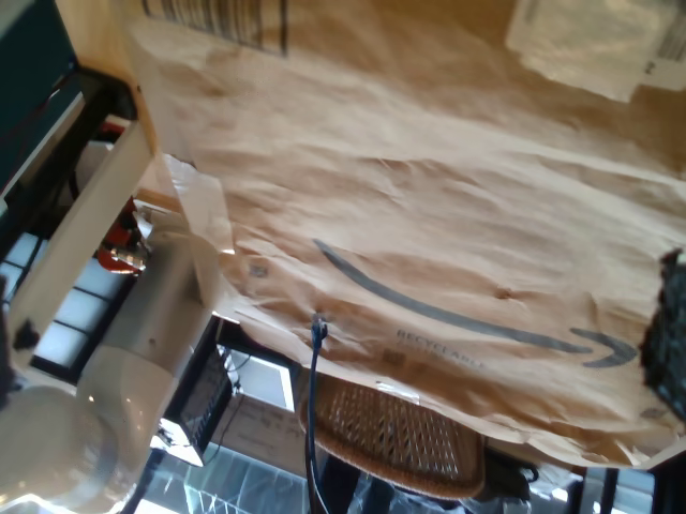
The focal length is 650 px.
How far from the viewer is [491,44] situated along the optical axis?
0.914 feet

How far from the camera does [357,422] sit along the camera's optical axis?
1.683 m

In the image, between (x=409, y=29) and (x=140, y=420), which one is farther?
(x=140, y=420)

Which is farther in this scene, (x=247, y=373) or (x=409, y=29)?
(x=247, y=373)

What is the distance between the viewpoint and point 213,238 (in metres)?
0.603

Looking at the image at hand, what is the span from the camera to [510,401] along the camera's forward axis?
67.1cm

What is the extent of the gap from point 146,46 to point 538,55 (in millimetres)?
210

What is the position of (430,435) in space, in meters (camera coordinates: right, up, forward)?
(0.232, -0.448, 1.685)

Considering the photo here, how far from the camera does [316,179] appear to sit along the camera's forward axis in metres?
0.454

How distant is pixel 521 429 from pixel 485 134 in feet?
1.515

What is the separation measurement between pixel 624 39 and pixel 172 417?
1824 millimetres

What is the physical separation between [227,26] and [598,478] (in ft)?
9.055

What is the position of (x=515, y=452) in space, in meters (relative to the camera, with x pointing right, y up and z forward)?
(0.579, -0.634, 2.178)

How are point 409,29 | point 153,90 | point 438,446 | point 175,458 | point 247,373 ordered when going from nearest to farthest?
point 409,29 → point 153,90 → point 438,446 → point 247,373 → point 175,458

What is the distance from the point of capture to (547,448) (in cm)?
72.0

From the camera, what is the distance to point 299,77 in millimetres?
333

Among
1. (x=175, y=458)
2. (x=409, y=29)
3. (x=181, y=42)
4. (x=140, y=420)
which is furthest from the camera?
(x=175, y=458)

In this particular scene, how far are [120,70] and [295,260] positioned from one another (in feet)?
0.719

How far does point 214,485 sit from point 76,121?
2862 millimetres

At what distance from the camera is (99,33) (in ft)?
1.731

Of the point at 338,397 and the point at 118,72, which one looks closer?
the point at 118,72

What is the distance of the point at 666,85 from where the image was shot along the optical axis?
273 millimetres

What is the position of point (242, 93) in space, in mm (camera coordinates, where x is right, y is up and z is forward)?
(-55, 95, 371)
